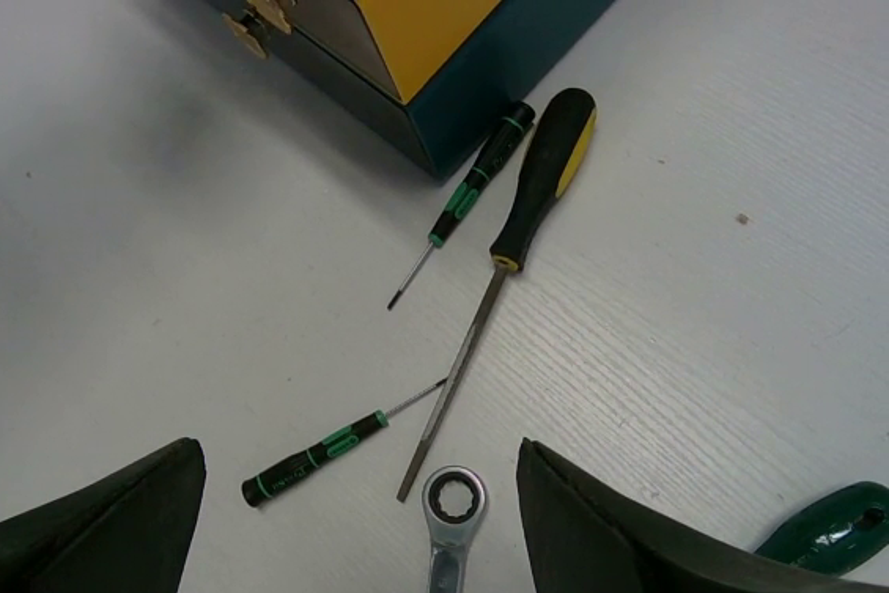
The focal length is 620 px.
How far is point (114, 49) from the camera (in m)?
0.509
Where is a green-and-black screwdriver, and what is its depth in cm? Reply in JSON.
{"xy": [296, 467], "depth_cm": 37.2}
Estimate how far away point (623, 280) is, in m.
0.346
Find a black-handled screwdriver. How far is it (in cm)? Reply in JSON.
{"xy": [513, 126], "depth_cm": 37.2}
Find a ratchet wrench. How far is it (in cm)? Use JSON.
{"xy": [453, 530], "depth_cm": 34.0}
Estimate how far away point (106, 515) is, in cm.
9.8
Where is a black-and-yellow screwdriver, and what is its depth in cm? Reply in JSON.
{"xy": [562, 137], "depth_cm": 34.7}
